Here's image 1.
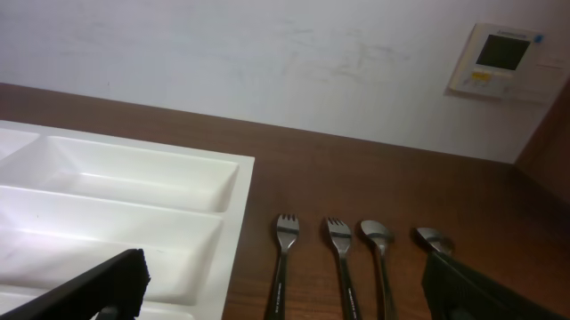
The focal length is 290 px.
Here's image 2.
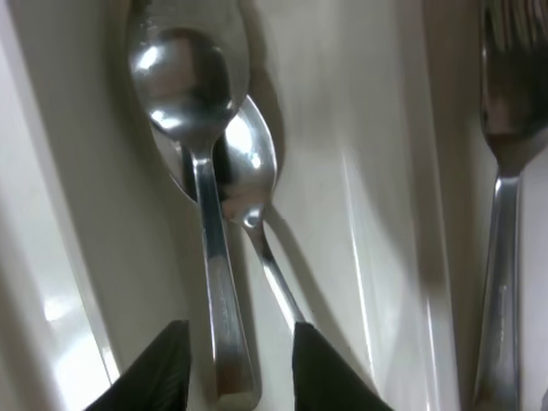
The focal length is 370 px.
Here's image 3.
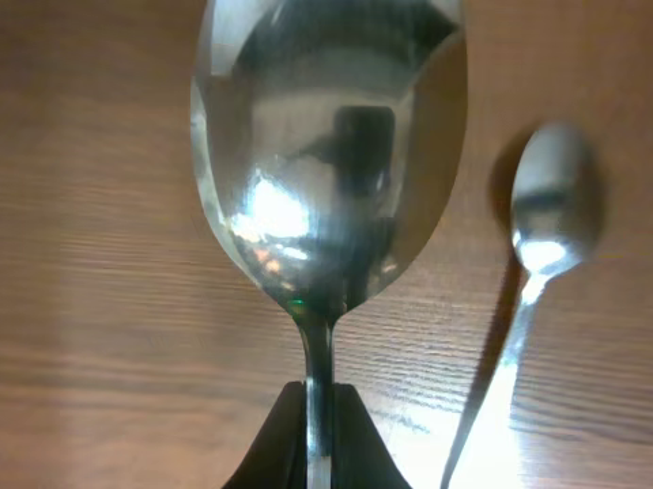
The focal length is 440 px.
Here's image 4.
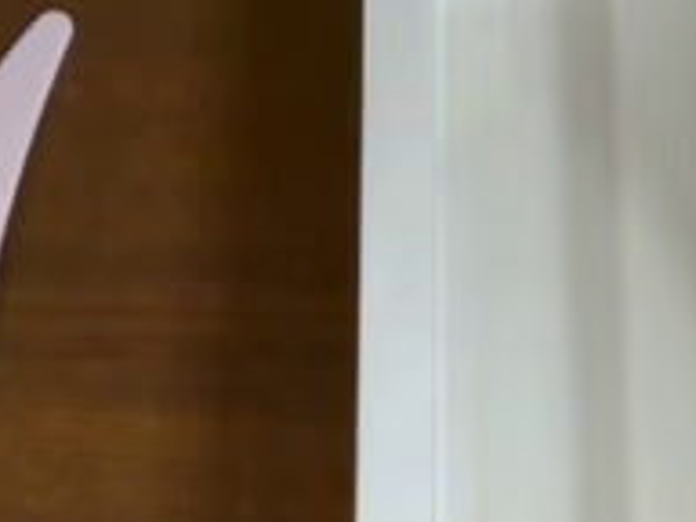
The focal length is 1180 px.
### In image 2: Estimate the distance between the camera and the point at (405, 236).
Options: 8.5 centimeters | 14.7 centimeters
14.7 centimeters

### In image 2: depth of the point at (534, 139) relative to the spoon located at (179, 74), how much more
2.1 centimeters

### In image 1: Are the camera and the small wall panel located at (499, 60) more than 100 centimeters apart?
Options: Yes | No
No

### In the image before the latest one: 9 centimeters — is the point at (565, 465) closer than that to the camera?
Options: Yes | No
No

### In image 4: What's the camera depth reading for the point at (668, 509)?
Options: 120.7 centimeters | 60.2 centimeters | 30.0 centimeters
30.0 centimeters

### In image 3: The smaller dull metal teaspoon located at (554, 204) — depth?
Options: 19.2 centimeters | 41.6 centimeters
19.2 centimeters

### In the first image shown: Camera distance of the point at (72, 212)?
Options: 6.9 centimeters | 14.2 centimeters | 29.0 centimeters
29.0 centimeters

